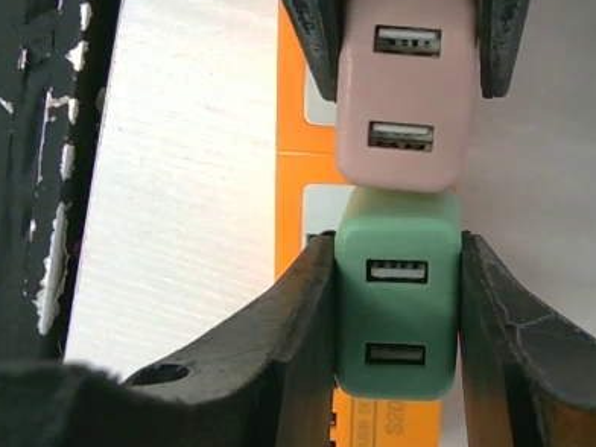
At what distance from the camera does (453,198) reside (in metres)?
0.14

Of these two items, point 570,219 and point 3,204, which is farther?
point 3,204

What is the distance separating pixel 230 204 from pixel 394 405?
3.18 inches

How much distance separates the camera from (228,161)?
0.697ft

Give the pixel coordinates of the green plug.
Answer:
(399, 315)

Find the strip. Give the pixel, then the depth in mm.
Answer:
(389,441), 188 mm

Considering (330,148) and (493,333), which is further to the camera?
(330,148)

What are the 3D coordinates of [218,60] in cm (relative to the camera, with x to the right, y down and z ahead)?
(-2.4, -5.0, 20.4)

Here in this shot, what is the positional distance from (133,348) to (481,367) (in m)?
0.17

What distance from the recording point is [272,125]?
8.11 inches

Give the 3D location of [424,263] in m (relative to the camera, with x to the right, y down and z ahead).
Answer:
(0.026, 0.008, 0.131)

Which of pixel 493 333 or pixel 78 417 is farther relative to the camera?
pixel 493 333

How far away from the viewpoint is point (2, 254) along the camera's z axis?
23.6 cm

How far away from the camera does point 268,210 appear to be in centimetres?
21.4

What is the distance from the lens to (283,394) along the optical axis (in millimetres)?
75

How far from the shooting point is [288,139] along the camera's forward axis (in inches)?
6.92

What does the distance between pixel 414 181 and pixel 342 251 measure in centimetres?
2.0

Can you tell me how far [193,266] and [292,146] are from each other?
68 mm

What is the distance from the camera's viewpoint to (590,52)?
18.0 cm
